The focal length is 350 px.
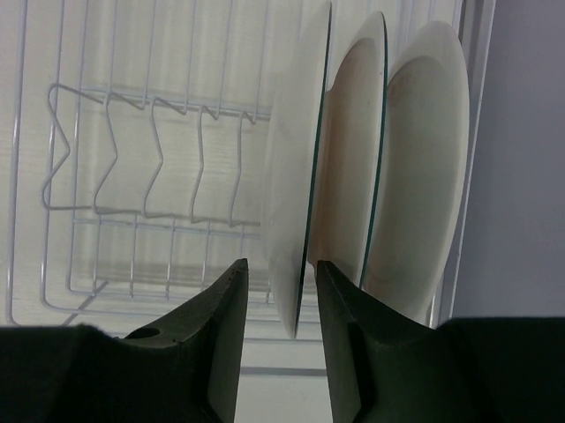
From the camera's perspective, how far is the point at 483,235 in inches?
13.79

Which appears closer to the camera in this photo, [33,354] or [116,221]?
[33,354]

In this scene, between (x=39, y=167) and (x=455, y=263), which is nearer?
(x=39, y=167)

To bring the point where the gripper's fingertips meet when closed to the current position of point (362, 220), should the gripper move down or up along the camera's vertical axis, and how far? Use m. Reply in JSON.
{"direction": "up", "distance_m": 0.021}

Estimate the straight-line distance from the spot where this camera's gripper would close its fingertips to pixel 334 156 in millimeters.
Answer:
53

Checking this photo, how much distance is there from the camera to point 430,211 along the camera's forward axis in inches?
5.56

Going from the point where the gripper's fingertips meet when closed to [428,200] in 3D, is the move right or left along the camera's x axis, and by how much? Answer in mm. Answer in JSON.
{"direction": "right", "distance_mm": 60}

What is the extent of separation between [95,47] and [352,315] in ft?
1.053

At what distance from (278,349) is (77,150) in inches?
10.18

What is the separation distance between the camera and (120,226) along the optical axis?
30.7cm

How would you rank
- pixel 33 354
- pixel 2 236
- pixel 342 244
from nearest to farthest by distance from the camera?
pixel 33 354 < pixel 342 244 < pixel 2 236

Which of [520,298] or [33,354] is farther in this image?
[520,298]

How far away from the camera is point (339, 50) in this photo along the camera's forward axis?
0.325 m

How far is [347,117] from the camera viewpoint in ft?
0.482

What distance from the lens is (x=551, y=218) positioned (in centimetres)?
28.5

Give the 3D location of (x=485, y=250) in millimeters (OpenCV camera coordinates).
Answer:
(199, 37, 346)

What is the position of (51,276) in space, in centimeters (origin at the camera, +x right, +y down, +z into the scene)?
(-20.6, 5.5, 30.1)

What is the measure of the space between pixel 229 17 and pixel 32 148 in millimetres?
205

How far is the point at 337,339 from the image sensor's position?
9.5 centimetres

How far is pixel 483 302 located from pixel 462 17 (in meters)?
0.287

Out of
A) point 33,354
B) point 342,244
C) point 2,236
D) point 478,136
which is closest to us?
point 33,354

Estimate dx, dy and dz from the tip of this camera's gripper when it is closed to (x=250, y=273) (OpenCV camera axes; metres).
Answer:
(-0.033, 0.033, 0.181)

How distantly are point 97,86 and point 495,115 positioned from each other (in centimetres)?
37.7

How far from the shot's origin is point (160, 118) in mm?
305

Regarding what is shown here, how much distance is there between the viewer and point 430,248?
142 mm

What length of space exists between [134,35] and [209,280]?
226mm

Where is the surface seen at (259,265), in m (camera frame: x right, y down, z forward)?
(-0.025, 0.049, 0.329)
